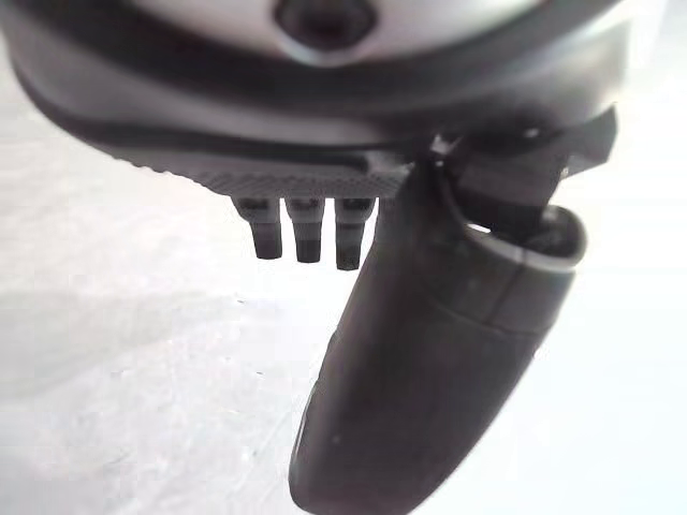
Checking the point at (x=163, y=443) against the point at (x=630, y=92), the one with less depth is the point at (x=163, y=443).
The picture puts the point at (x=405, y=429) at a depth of 67 millimetres.
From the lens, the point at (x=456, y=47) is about 41 millimetres away.
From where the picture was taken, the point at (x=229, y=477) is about 195 millimetres away.
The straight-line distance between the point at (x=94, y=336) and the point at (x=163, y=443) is 86 millimetres.
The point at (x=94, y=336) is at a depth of 217 millimetres.
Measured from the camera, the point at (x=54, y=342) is 211 millimetres away.
